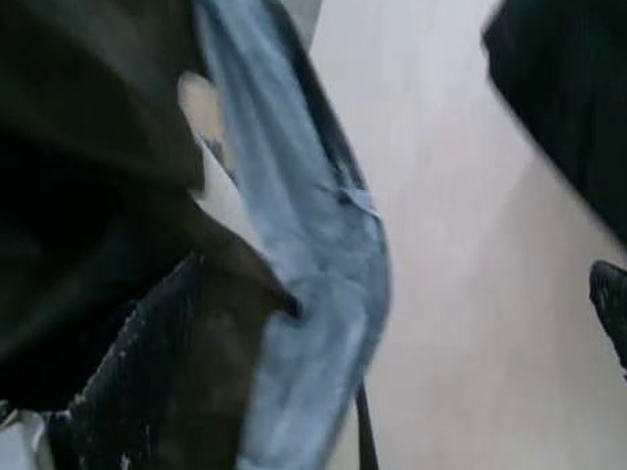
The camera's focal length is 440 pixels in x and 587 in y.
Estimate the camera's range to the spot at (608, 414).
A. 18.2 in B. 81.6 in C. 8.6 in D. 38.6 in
C. 8.6 in
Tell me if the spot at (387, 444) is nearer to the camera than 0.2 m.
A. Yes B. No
B. No
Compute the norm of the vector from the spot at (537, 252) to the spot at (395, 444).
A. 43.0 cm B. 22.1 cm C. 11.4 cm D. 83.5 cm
B. 22.1 cm
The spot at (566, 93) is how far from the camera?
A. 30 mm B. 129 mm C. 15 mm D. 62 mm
B. 129 mm
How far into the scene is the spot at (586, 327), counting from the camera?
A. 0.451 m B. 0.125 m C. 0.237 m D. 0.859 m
C. 0.237 m
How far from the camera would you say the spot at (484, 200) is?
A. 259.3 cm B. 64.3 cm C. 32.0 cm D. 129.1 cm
C. 32.0 cm
